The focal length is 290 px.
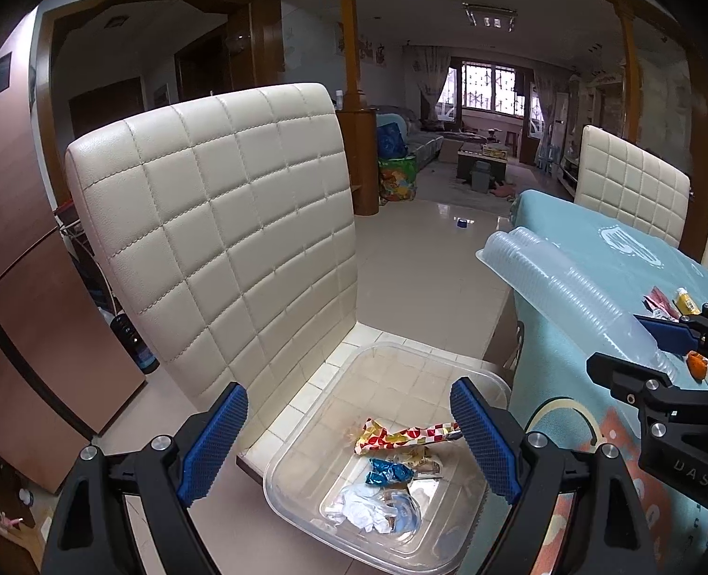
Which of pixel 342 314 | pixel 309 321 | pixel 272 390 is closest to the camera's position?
pixel 272 390

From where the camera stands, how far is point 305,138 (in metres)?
0.360

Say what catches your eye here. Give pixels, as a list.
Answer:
- clear plastic bin (443,370)

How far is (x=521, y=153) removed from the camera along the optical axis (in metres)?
4.278

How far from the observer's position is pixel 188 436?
0.069 m

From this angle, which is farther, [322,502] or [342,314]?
[342,314]

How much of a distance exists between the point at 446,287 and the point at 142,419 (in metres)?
1.581

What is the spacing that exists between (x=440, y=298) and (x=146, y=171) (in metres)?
1.360

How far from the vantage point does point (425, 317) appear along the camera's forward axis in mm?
1293

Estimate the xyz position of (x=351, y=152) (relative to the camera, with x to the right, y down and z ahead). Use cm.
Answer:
(-1.6, -100.8, 198.5)

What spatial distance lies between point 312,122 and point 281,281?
235 mm

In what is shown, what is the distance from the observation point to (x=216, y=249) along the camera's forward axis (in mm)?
286

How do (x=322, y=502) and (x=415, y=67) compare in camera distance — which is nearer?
(x=322, y=502)

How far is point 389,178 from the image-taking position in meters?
2.367

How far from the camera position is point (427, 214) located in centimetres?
224.2

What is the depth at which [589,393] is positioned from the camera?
0.141m

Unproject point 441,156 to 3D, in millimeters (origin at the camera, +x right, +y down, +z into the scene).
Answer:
(1336, -2006, 3936)

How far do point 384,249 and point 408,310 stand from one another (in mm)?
586
